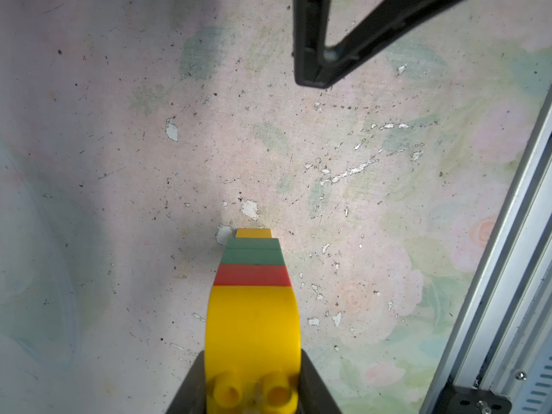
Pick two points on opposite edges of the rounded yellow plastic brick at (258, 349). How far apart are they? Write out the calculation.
Actual size ≈ 3.1 cm
Opposite edges: (204, 349), (300, 349)
Size in the image = 300 − 204 = 96 px
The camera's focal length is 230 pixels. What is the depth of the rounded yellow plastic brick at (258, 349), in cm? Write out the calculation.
Depth = focal length × actual size / size in the image = 230 × 3.1 / 96 = 7.4 cm
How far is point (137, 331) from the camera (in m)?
0.245
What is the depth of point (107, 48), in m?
0.175
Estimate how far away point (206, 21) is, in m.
0.170
